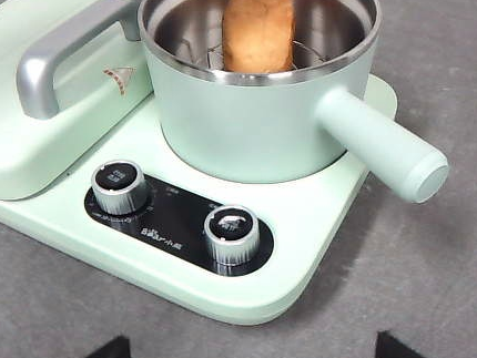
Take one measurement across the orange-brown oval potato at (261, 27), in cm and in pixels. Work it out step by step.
Real span ~ 4.7 cm
Endpoints: (223, 27), (294, 27)
Apparent span = 294 - 223 = 71 px
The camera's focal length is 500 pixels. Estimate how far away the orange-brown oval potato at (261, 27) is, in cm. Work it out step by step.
Distance = focal length * real span / apparent span = 500 * 4.7 / 71 = 33.1 cm
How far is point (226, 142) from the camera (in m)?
0.324
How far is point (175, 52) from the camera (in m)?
0.366
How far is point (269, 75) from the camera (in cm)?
28.3
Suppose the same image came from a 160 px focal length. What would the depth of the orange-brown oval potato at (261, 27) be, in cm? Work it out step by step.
Distance = focal length * real span / apparent span = 160 * 4.7 / 71 = 10.6 cm
